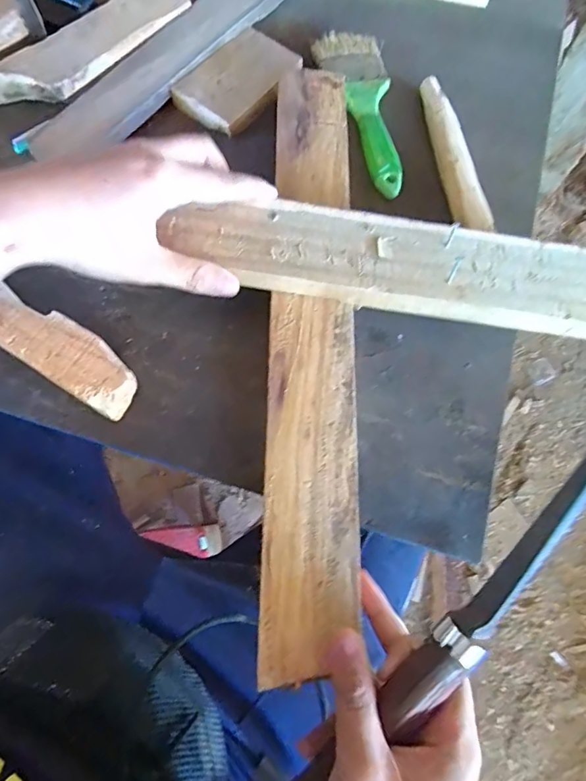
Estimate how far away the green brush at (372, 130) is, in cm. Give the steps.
Edge pixels: (325, 33), (400, 191)
Real span parallel to the image plane: about 16.2 cm
Span in the image = sqrt((400 - 325)^2 + (191 - 33)^2) = 175 px
Focal length: about 470 px
Distance = focal length * real span / span in the image = 470 * 16.2 / 175 = 43.5 cm
